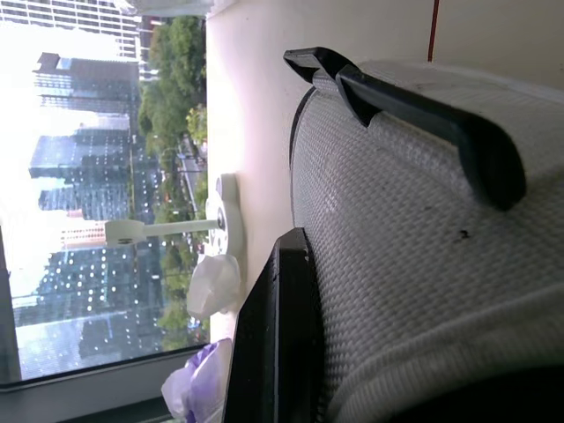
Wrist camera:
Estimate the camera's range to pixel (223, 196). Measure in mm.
522 millimeters.
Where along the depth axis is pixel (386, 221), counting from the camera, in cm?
6.3 centimeters.
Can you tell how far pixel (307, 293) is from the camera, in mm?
66 millimeters.
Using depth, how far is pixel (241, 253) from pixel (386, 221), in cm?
45.2 centimeters.
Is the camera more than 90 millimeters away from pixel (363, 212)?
No.
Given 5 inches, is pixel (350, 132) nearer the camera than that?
Yes.
